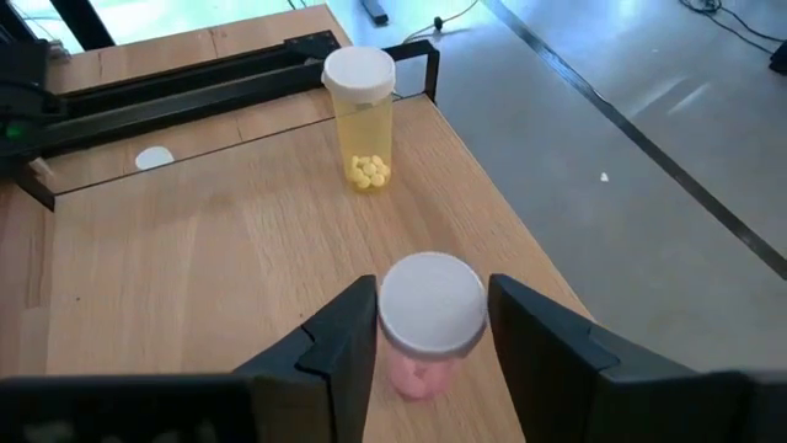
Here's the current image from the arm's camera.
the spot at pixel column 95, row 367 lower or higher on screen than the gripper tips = lower
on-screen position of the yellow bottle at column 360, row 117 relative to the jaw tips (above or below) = above
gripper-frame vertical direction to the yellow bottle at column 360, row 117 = up
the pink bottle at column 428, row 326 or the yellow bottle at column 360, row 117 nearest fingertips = the pink bottle
